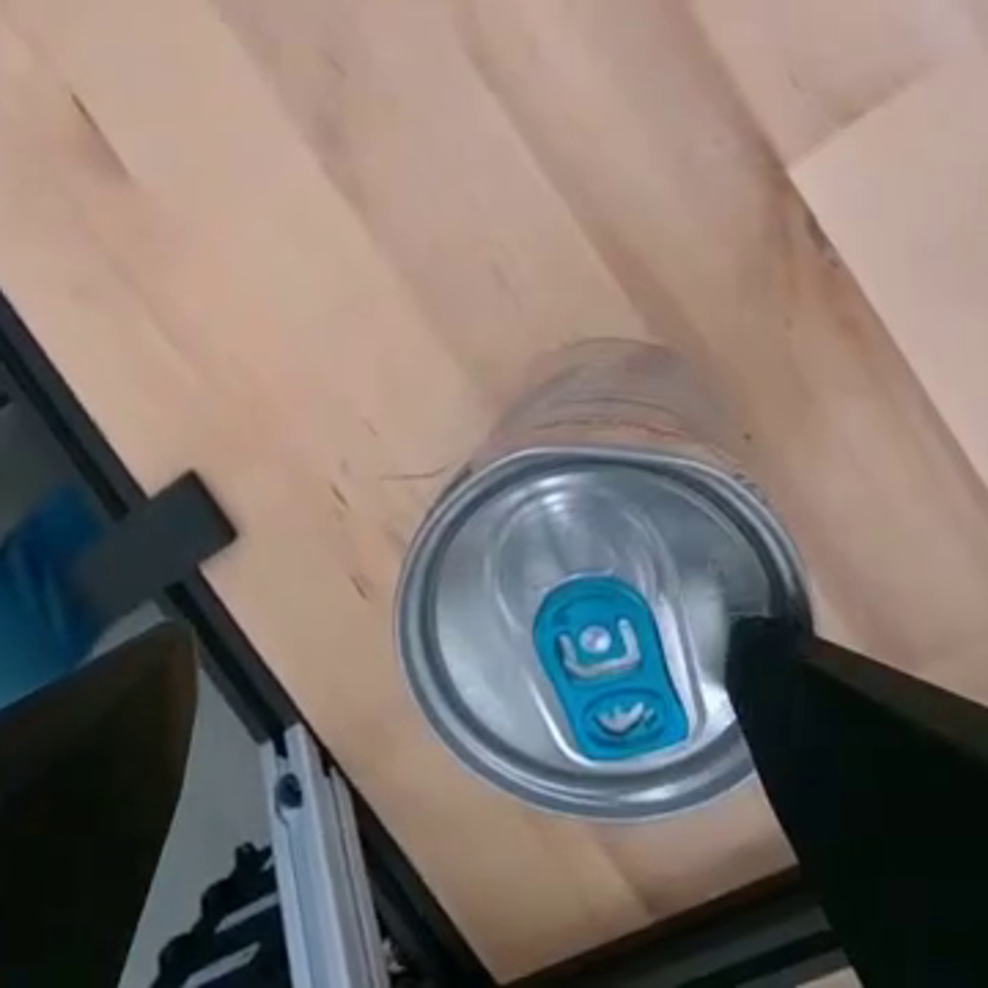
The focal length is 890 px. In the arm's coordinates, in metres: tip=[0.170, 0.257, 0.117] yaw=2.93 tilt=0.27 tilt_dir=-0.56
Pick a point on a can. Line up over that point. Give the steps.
Can: pixel (599, 547)
Where the gripper would land: (489, 626)
Gap right in the image ≈ 0.013 m
Gap up in the image ≈ 0.012 m
Image right, in the arm's axes = (cos(yaw), sin(yaw)) = (cos(2.93), sin(2.93)) = (-0.978, 0.210)
Image up, in the arm's axes = (-sin(yaw), cos(yaw)) = (-0.210, -0.978)
Move = gap right · image right + gap up · image up = 0.013 · (-0.978, 0.210) + 0.012 · (-0.210, -0.978) = (-0.015, -0.009) m
New position = tip + move = (0.170, 0.257) + (-0.015, -0.009) = (0.155, 0.248) m
Length of the move = √((-0.015)² + (-0.009)²) = 0.017 m
Lined up before the move (within 0.02 m)? 0.017 < 0.02, so yes
